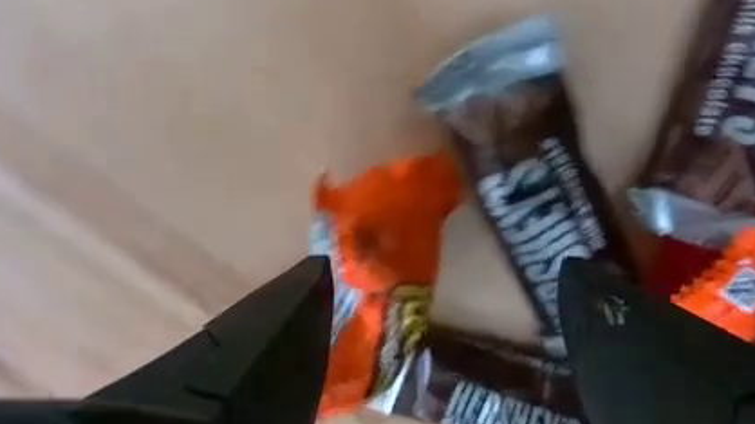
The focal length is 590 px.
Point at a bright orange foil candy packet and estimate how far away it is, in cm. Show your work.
Location: (378, 231)
Edges: (383, 166), (395, 378)
Span in the image = sqrt((395 - 383)^2 + (378 - 166)^2) = 212 px
Actual span: about 4.7 cm
Depth = focal length * actual span / span in the image = 590 * 4.7 / 212 = 13.1 cm
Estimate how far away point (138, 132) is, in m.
0.128
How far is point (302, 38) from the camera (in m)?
0.125
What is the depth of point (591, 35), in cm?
13.0
